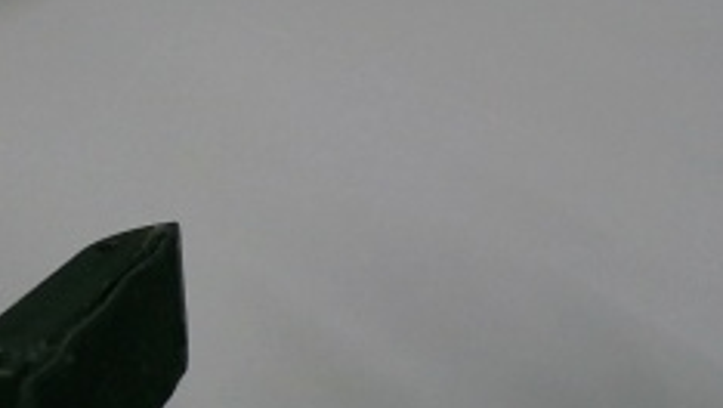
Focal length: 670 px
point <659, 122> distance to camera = 23.2 centimetres
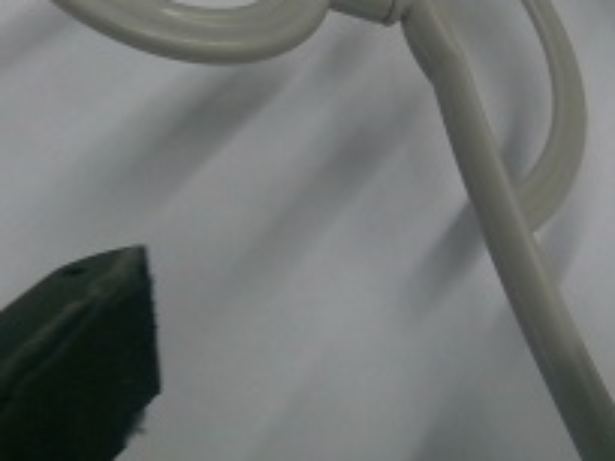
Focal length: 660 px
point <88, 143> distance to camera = 17.3 centimetres
